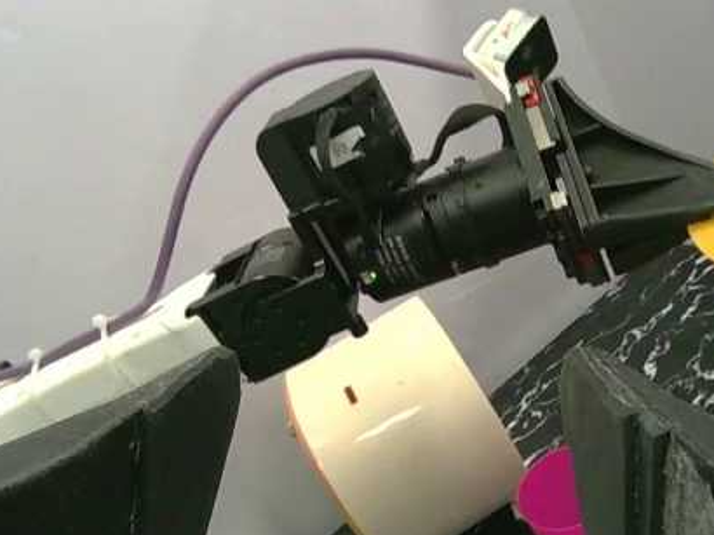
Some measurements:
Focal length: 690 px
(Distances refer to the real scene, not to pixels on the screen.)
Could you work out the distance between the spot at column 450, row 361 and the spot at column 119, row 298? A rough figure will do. From the spot at column 450, row 361 to the spot at column 119, row 298 it is 38 centimeters.
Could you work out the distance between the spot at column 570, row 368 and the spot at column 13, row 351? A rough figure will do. From the spot at column 570, row 368 to the spot at column 13, row 351 it is 74 centimeters.
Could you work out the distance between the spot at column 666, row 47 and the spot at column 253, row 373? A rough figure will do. From the spot at column 666, row 47 to the spot at column 253, row 373 it is 70 centimeters.
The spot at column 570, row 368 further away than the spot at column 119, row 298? No
